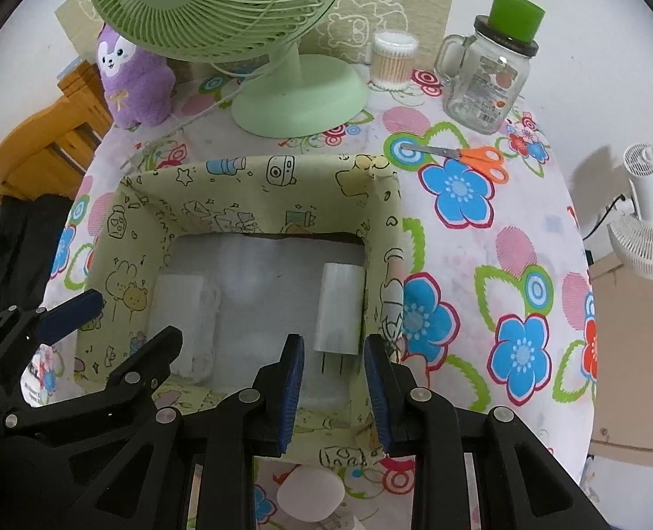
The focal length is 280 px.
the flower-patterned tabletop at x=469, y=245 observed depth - 22.9 centimeters
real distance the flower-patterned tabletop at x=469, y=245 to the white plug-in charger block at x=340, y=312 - 14.7 centimeters
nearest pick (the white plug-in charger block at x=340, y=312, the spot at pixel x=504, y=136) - the white plug-in charger block at x=340, y=312
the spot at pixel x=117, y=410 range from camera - 6.9 centimeters
